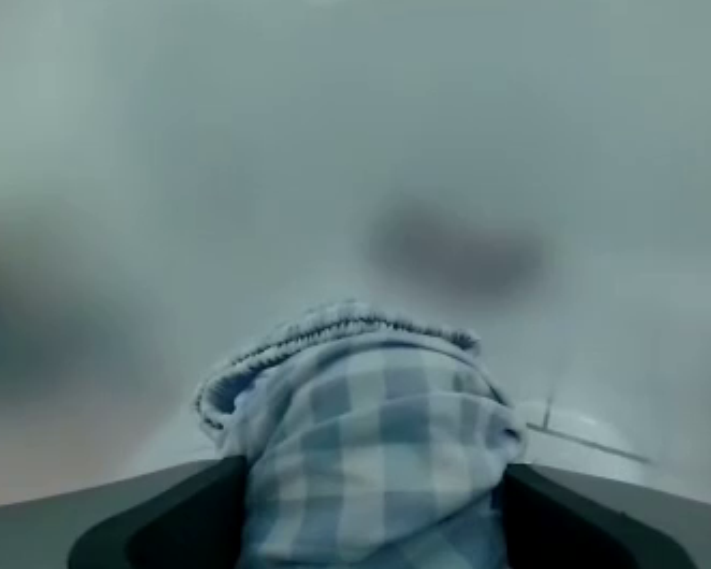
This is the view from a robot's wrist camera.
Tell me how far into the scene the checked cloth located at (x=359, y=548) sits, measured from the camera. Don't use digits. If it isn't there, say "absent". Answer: two inches
